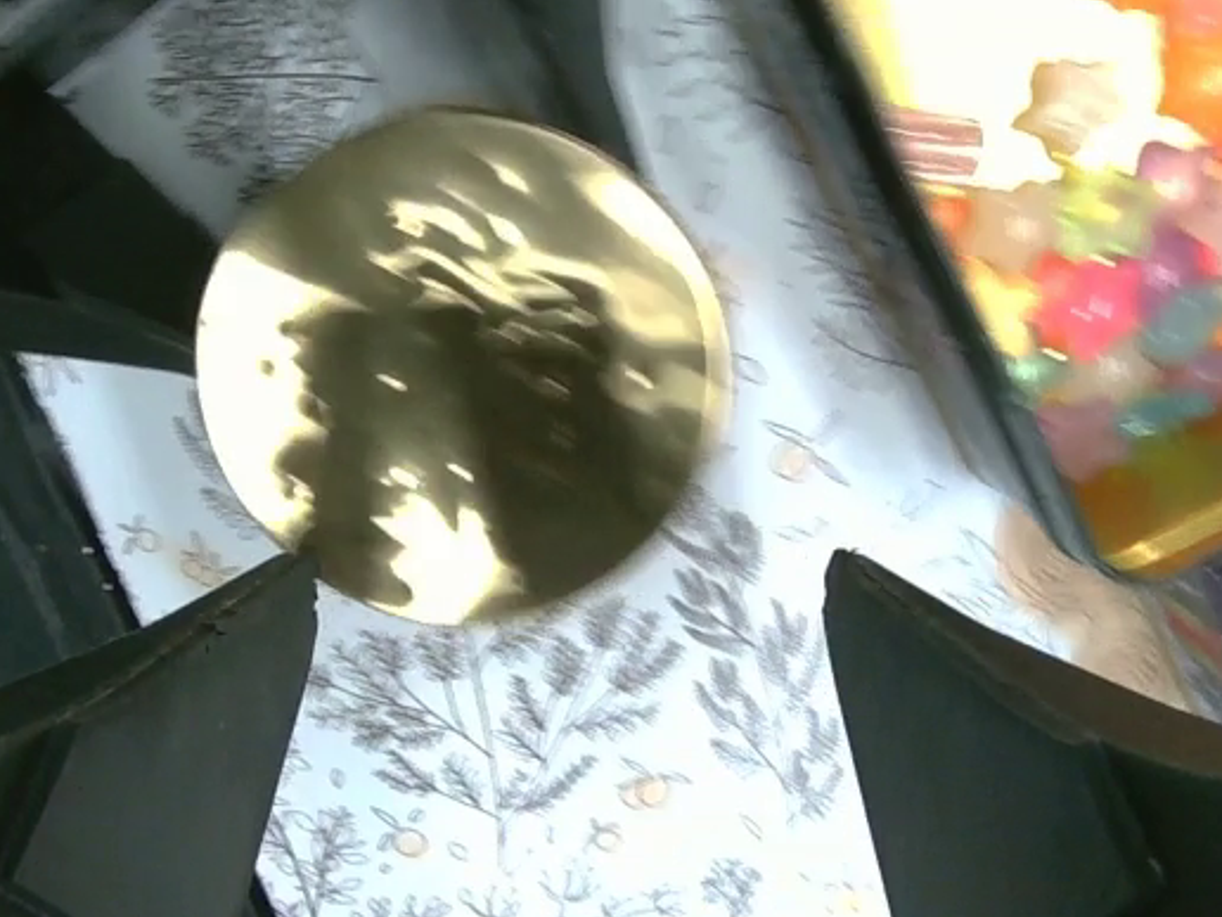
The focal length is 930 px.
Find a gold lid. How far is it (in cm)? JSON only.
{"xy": [465, 356], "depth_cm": 14.3}
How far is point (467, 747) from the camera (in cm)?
24.6
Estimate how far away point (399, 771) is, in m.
0.25
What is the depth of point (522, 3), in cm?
13.4
